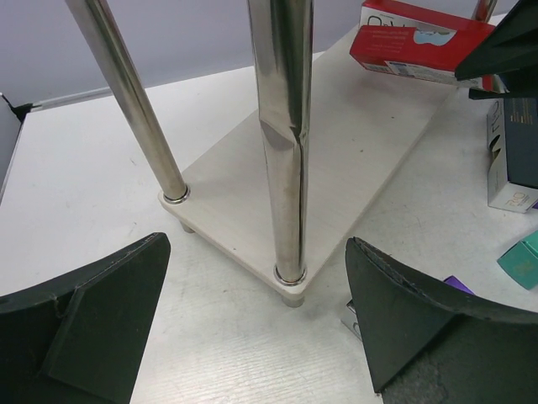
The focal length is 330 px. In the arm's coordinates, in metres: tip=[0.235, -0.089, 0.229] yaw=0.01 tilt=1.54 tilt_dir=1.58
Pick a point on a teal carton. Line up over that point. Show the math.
Teal carton: pixel (518, 261)
Spot straight below the gripper: (278, 359)
Offset right in the picture ≈ 0.249 m
Offset up in the picture ≈ 0.086 m
Picture right, in the arm's axes = (cos(yaw), sin(yaw)) = (cos(0.01), sin(0.01)) = (1.000, 0.010)
Picture up, in the arm's axes = (-sin(yaw), cos(yaw)) = (-0.010, 1.000)
Move = offset right × picture right + offset up × picture up = 0.249 × (1.000, 0.010) + 0.086 × (-0.010, 1.000) = (0.248, 0.088) m
Goal = tip + move = (0.235, -0.089) + (0.248, 0.088) = (0.483, -0.001) m
Length of the move = √(0.248² + 0.088²) = 0.263 m
Lined up to begin with (within 0.02 m)? 0.263 ≥ 0.02, so no
